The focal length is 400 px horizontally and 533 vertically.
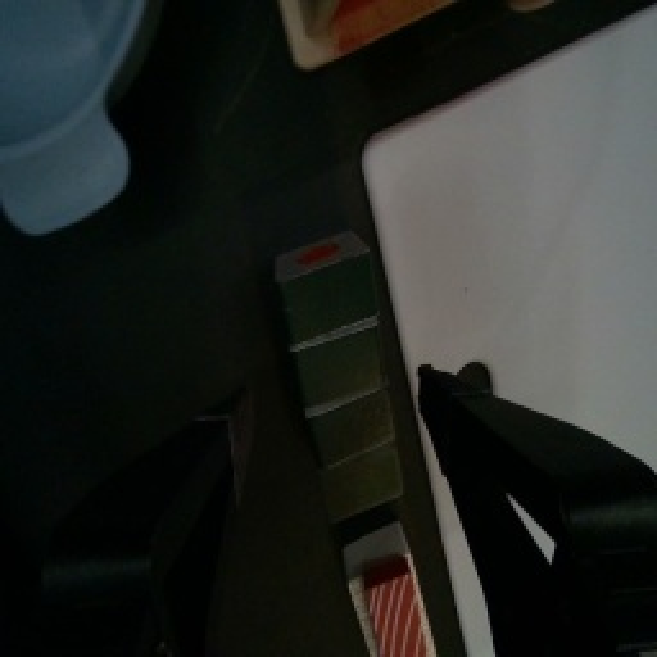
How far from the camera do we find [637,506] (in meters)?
0.07

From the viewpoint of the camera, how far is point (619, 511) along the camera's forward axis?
0.07 m

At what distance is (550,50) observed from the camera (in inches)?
6.90

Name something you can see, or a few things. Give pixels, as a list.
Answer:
- red striped block [391, 612]
- sushi roll [350, 452]
- white cutting board [550, 257]
- black table [183, 309]
- red-topped block [327, 257]
- pale blue bowl [65, 129]

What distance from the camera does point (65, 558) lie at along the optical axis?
0.228ft

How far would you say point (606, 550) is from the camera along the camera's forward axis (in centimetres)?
7.2

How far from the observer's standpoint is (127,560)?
6.9cm

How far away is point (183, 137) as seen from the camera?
172 millimetres
